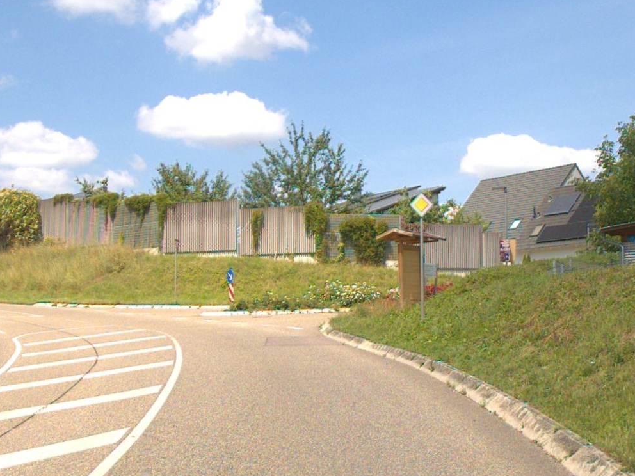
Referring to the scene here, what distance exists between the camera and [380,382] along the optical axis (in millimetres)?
16338

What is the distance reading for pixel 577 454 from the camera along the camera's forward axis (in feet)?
29.1

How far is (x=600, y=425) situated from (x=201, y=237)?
54.2 m

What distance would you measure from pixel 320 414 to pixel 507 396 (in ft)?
7.73

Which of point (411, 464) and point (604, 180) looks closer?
point (411, 464)

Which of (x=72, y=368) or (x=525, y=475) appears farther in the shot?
(x=72, y=368)

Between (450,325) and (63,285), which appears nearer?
(450,325)

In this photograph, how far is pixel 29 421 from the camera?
12.2 meters

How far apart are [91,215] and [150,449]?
6052cm

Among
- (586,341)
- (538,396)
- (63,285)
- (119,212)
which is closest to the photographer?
(538,396)

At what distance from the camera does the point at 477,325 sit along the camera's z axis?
20.3 meters

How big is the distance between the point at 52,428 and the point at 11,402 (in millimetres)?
2913

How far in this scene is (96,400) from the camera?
47.6 feet

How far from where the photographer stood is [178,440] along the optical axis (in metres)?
10.7

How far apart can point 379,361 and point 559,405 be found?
9409mm

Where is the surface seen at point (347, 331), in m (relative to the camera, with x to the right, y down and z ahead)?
(0.79, 2.33, 26.80)

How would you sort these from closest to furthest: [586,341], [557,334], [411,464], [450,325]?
[411,464] → [586,341] → [557,334] → [450,325]

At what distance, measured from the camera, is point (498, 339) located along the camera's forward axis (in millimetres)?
17795

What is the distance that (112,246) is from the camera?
2577 inches

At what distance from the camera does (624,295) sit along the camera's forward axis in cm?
1516

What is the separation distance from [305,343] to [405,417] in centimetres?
1373

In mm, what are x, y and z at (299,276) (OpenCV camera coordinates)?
(-1054, 2103, 59059)

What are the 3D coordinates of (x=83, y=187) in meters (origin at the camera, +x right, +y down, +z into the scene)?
(-17.69, -3.64, 78.96)
